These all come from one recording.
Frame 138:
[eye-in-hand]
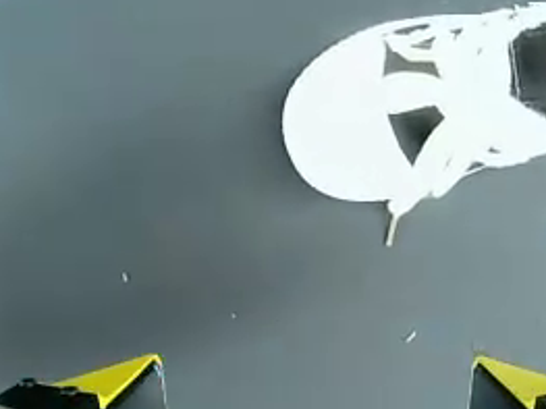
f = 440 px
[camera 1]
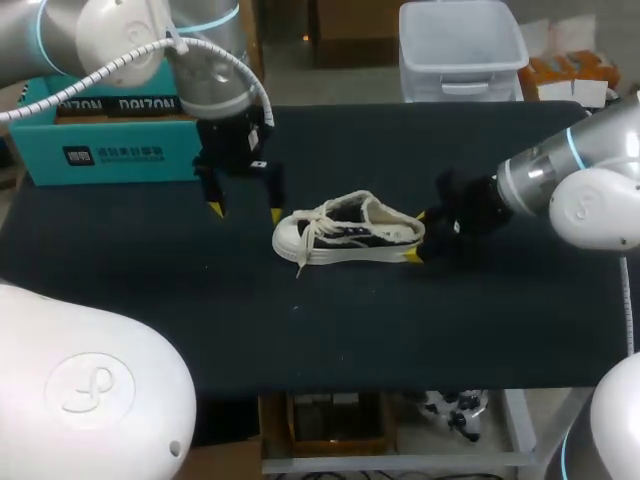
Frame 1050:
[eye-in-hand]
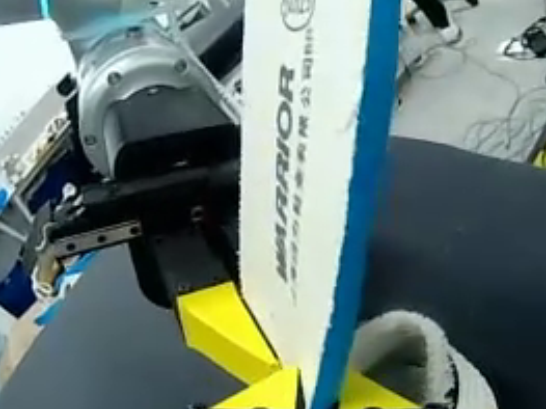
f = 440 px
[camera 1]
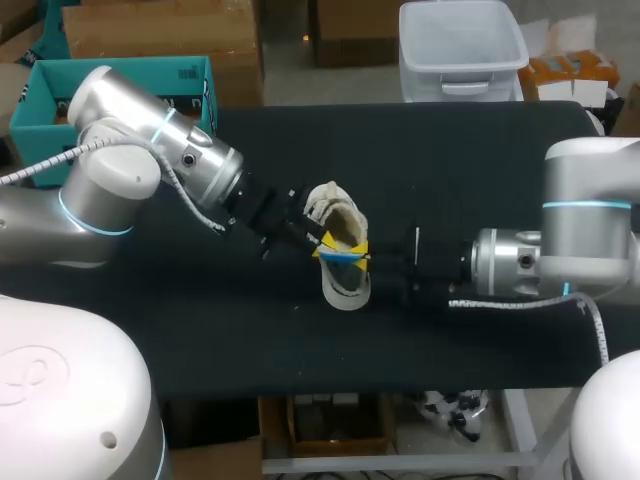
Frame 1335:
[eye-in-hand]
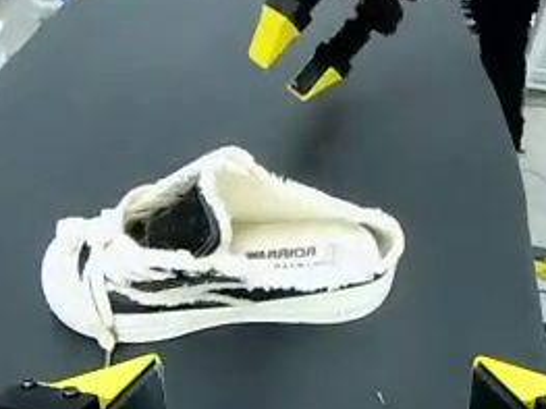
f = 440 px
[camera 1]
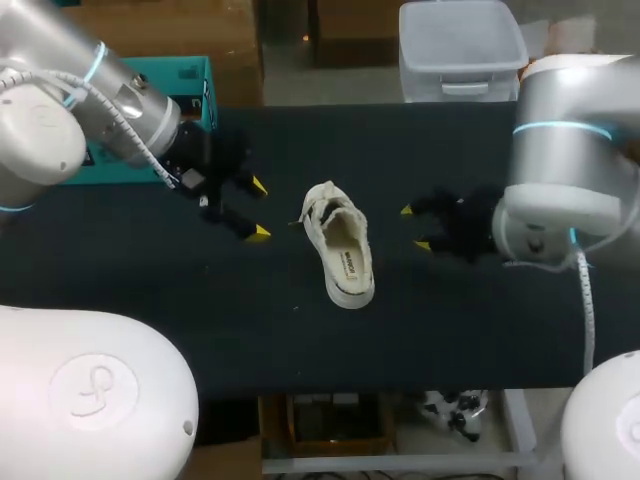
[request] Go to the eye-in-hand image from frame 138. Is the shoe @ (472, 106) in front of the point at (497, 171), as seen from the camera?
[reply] yes
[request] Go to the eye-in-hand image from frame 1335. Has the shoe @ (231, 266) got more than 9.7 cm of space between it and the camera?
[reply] yes
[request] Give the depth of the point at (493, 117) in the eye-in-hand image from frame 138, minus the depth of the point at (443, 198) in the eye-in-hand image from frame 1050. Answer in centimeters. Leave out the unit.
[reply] -8.2
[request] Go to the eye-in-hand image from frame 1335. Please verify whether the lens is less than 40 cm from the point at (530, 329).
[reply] yes
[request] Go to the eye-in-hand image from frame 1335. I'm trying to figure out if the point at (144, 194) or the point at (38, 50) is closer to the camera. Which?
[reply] point at (144, 194)
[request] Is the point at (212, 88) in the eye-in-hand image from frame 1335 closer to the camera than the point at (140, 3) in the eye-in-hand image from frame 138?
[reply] no
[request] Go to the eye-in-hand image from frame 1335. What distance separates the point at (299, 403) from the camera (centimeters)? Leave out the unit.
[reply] 26.7
